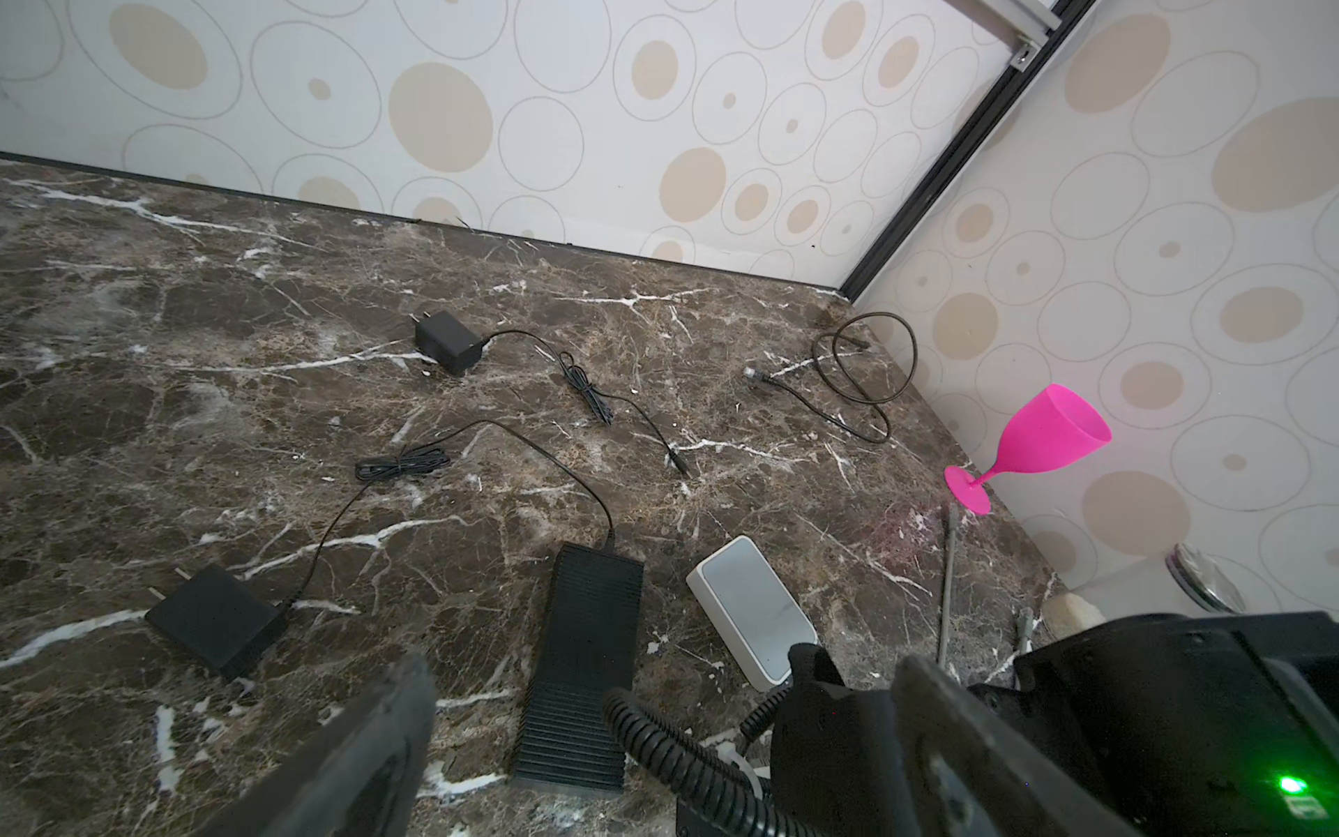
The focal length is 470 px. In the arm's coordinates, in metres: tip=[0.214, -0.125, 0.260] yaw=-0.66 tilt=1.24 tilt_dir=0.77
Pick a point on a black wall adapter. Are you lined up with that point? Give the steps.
Black wall adapter: pixel (211, 617)
Spot straight below the gripper: (485, 816)
Error right in the picture ~ -0.165 m
Error up in the picture ~ 0.074 m
Picture right, in the arm's axes = (cos(yaw), sin(yaw)) = (cos(-0.66), sin(-0.66)) = (0.790, -0.613)
Picture up, in the arm's axes = (-sin(yaw), cos(yaw)) = (0.613, 0.790)
Move = error right * picture right + error up * picture up = -0.165 * (0.790, -0.613) + 0.074 * (0.613, 0.790) = (-0.085, 0.160) m
Target = tip + move = (0.214, -0.125) + (-0.085, 0.160) = (0.129, 0.035) m
Length of the move = sqrt((-0.085)**2 + 0.160**2) = 0.181 m
Lined up (within 0.02 m)? 0.181 >= 0.02, so no
